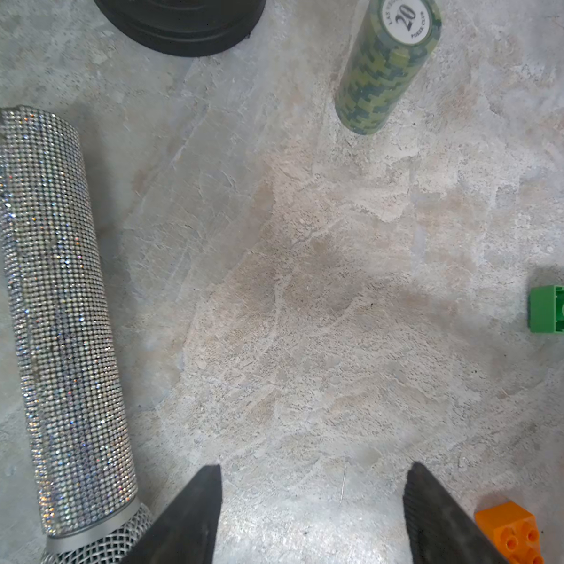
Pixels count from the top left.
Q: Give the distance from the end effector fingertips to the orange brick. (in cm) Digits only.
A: 18.3
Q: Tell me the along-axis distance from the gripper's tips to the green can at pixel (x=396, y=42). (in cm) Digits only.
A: 13.0
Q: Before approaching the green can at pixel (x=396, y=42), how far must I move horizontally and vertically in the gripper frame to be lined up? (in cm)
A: right by 4.1, up by 12.2
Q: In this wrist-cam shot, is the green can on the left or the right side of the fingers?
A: right
